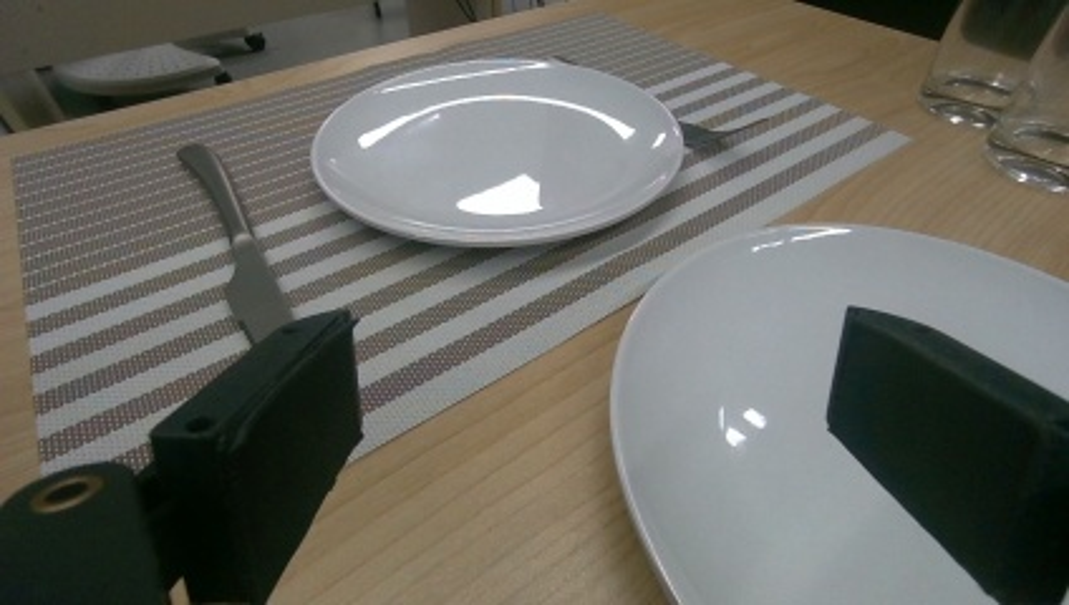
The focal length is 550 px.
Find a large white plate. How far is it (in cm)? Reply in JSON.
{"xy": [505, 152], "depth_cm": 31.5}
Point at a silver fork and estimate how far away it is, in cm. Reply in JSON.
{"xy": [699, 134], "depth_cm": 33.5}
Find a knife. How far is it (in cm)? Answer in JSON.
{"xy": [258, 301], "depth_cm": 22.6}
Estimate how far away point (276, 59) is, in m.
1.88
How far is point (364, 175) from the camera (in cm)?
29.1
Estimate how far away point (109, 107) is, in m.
1.59
